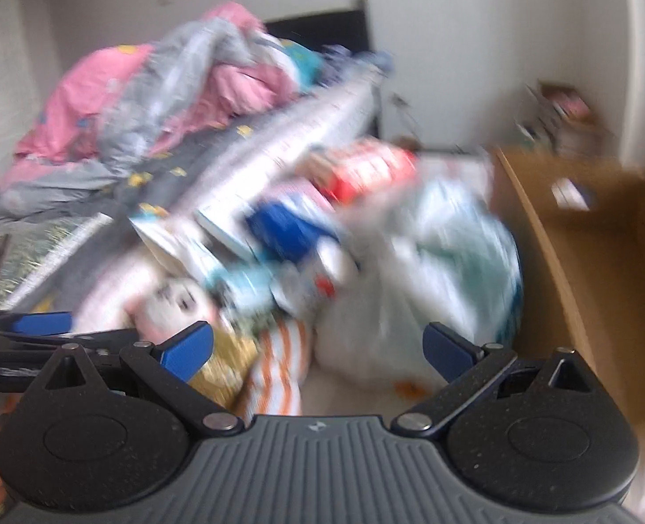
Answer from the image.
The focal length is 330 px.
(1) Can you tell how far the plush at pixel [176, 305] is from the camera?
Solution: Approximately 11.5 in
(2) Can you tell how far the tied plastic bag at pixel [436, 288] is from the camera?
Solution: Approximately 9.2 in
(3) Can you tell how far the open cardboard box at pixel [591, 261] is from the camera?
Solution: Approximately 13.6 in
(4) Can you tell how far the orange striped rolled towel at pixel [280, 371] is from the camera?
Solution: Approximately 10.4 in
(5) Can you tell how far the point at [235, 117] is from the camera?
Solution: Approximately 42.2 in
